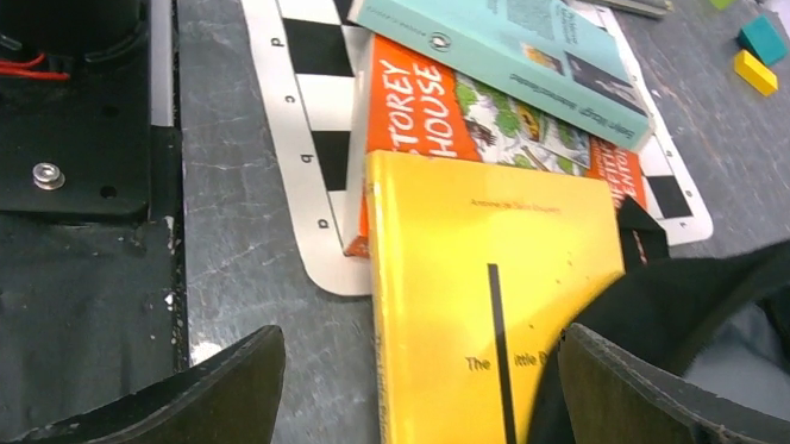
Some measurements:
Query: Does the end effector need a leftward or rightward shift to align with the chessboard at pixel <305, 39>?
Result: left
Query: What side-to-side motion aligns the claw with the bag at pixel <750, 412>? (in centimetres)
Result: right by 5.5
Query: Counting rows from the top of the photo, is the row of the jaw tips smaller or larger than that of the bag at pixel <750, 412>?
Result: smaller
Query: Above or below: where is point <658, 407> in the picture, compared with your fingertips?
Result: below
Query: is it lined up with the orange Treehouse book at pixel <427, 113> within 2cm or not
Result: nope
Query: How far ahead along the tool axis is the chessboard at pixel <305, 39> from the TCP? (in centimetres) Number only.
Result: 21.1
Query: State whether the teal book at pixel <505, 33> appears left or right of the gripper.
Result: right
